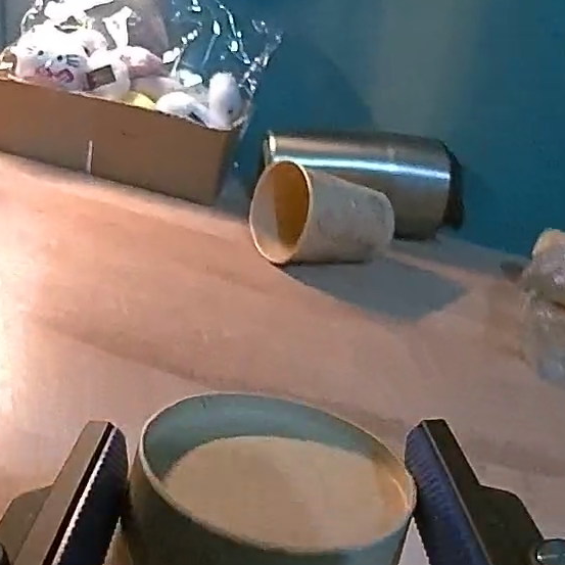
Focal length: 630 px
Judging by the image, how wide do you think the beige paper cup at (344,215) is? Around 5.9 cm.
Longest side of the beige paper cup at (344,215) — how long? Around 10.0 cm.
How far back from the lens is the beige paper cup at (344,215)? Around 40.8 cm.
